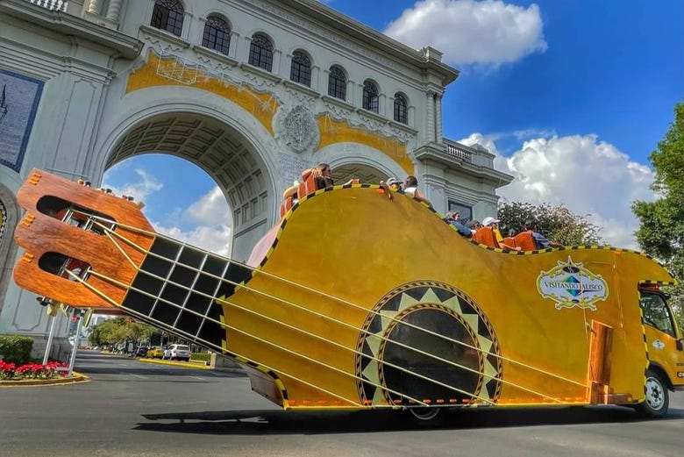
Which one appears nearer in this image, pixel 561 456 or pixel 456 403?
pixel 561 456

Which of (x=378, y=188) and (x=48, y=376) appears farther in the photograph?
(x=48, y=376)

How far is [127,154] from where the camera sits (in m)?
20.3

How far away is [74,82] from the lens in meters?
15.3

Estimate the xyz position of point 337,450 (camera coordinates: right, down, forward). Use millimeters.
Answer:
(-49, 2265, 4250)

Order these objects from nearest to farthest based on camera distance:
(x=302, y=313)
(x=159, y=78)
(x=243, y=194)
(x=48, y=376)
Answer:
(x=302, y=313) → (x=48, y=376) → (x=159, y=78) → (x=243, y=194)

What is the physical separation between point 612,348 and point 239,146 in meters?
16.2

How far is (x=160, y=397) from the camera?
8781mm

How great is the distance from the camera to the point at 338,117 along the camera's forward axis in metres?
20.9

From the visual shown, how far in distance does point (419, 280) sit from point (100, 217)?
4083 millimetres

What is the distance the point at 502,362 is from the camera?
19.4 feet

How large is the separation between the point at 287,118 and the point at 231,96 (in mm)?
2651

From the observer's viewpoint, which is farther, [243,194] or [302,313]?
[243,194]

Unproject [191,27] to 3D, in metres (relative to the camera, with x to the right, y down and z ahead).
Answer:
(-6.50, -8.68, 18.00)

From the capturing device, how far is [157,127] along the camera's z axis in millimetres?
18500

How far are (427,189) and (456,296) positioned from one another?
17.8m

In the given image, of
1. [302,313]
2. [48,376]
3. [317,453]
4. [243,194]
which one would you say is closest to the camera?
[317,453]

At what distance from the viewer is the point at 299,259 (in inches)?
208

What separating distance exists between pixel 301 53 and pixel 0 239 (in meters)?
14.9

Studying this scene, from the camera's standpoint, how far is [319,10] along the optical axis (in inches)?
827

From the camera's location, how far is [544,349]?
6273mm

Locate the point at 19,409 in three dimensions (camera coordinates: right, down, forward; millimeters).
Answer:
(-4729, 2651, 6109)

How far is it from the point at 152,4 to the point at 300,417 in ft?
59.9
